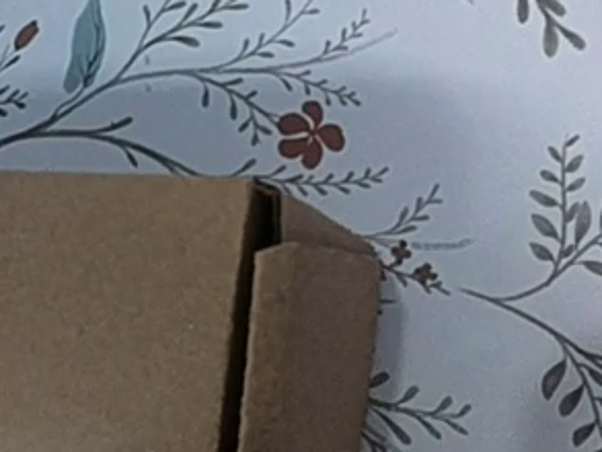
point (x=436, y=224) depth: 13.4 centimetres
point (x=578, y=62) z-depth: 12.6 centimetres
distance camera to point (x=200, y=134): 15.5 centimetres
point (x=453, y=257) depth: 13.2 centimetres
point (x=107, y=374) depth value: 9.5 centimetres
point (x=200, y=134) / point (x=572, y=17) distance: 8.4 centimetres
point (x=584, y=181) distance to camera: 12.4 centimetres
